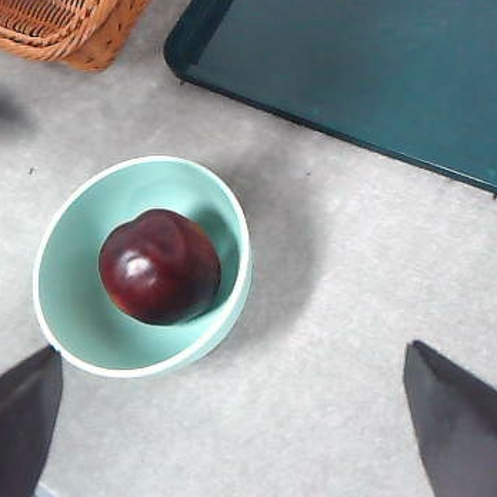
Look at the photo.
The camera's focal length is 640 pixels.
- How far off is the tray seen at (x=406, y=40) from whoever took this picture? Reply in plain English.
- Approximately 15.6 inches.
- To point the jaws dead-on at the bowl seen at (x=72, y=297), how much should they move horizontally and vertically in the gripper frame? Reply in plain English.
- Go 3.3 inches left and 3.7 inches down.
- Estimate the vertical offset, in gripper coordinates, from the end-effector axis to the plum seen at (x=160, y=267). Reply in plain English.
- You'd move 2.5 inches down.
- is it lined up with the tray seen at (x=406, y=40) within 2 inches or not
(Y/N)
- N
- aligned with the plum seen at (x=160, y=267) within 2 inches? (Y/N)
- N
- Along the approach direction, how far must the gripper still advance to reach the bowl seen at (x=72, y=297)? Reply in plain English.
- Around 7.7 inches forward.
